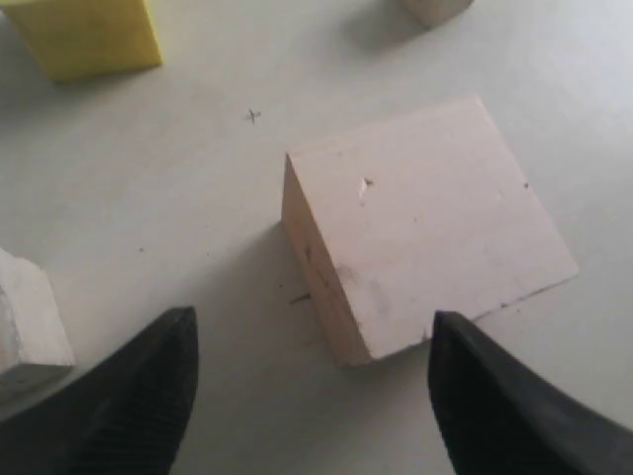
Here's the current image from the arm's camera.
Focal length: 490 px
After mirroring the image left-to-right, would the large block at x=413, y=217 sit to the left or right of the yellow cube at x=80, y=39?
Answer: left
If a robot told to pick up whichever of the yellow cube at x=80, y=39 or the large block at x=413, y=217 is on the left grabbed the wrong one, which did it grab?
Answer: the large block
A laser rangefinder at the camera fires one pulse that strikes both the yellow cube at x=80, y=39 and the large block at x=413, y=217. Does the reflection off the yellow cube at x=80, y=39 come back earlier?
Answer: no
